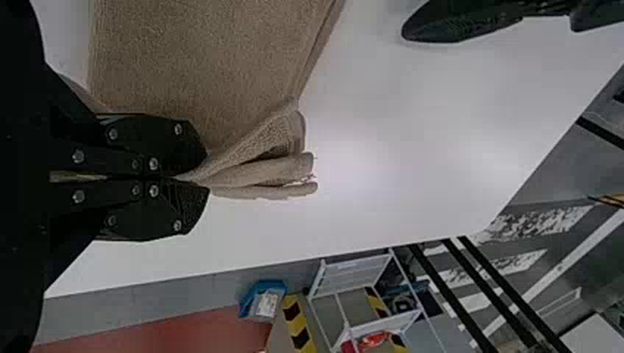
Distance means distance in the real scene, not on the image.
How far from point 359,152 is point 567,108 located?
383mm

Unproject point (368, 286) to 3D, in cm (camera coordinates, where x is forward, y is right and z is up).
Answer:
(240.5, 39.1, -83.7)

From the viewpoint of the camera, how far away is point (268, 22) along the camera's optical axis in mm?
257

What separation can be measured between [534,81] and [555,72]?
36 mm

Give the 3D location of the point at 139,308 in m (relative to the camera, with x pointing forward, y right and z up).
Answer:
(1.740, -0.976, -0.731)

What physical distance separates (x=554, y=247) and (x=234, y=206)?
4.713 m

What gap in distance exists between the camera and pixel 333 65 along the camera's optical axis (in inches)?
12.72

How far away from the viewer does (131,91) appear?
0.251 meters

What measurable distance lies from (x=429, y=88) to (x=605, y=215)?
478.7cm

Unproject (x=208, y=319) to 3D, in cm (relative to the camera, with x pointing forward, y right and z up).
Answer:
(207.8, -71.0, -94.8)

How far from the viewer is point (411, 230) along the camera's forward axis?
23.06 inches

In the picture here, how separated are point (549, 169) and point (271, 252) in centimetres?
276.2

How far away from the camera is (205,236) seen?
1.328 ft

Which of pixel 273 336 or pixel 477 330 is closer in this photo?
pixel 477 330

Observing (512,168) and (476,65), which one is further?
(512,168)

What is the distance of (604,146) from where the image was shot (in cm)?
256.2

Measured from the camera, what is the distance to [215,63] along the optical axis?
26.2 centimetres

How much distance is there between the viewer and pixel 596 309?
839.6 centimetres

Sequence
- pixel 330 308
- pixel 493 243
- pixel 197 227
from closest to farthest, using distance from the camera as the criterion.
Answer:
pixel 197 227 → pixel 330 308 → pixel 493 243

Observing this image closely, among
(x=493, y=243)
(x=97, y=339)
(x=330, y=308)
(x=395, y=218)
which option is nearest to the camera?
(x=395, y=218)

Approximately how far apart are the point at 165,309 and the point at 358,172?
185.1 cm

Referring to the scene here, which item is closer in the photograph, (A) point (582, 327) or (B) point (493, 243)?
(B) point (493, 243)

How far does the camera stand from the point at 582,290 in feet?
21.743
